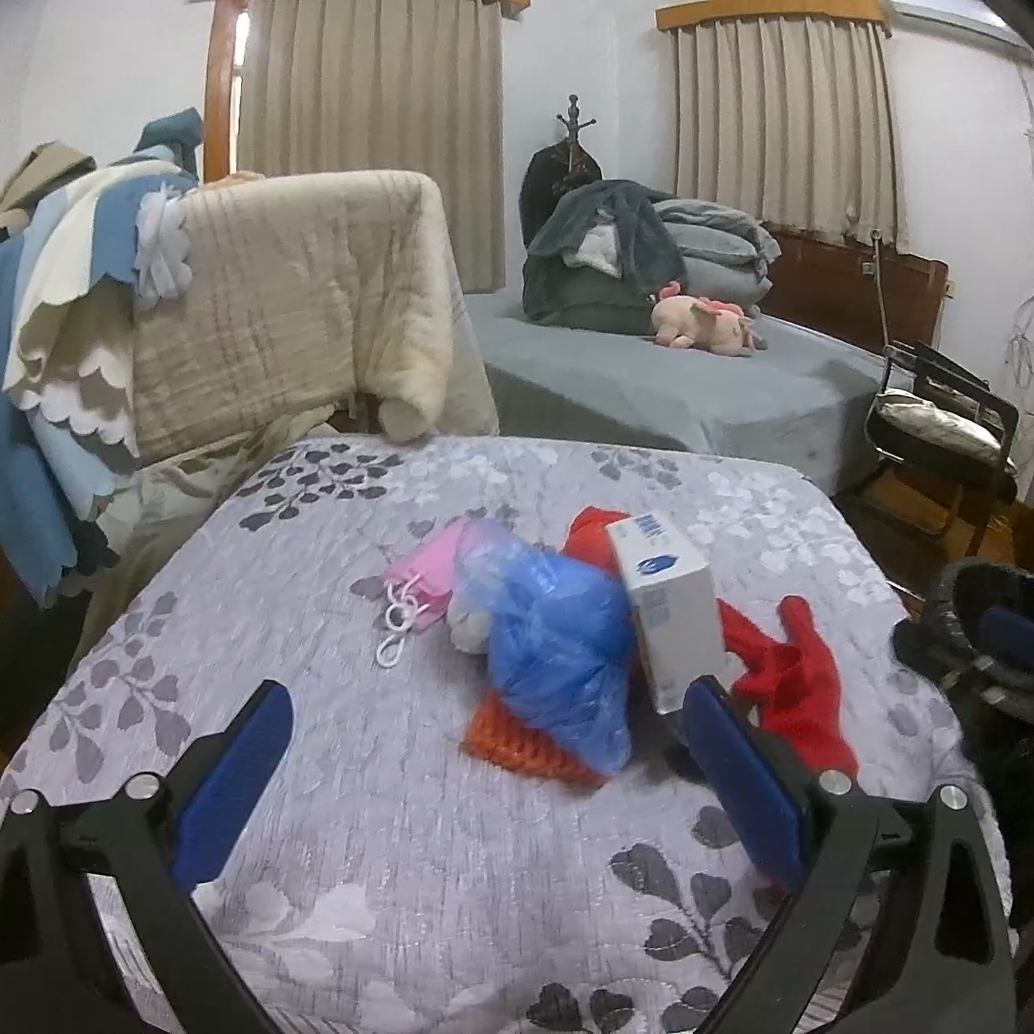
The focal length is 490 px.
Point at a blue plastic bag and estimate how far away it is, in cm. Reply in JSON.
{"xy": [560, 644], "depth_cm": 17.8}
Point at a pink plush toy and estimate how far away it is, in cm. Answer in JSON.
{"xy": [684, 320], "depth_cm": 115.0}
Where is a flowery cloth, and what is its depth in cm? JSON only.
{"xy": [401, 884], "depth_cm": 15.5}
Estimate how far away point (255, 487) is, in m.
0.420
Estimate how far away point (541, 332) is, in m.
1.271
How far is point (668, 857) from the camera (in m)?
0.161
